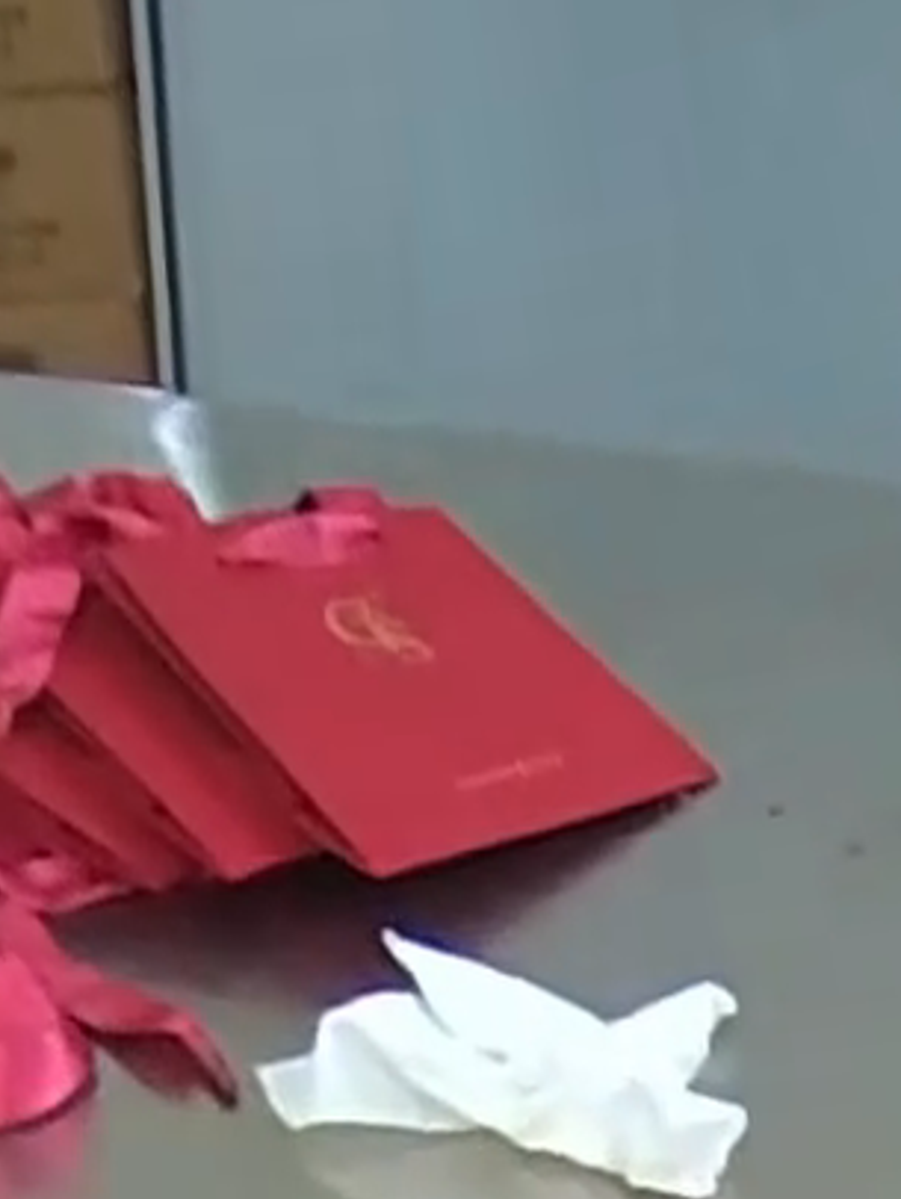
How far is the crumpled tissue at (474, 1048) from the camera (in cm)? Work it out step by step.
Edge pixels: (256, 1066), (731, 1152)
True size ≈ 11.3 cm
Size in pixels = √((731 - 256)² + (1152 - 1066)²) = 483 px
Focal length ≈ 2120 px
Depth = focal length · true size / size in pixels = 2120 · 11.3 / 483 = 49.6 cm
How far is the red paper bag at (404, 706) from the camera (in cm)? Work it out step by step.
Edge pixels: (103, 549), (714, 778)
True size ≈ 19.7 cm
Size in pixels = √((714 - 103)² + (778 - 549)²) = 653 px
Depth = focal length · true size / size in pixels = 2120 · 19.7 / 653 = 64.0 cm
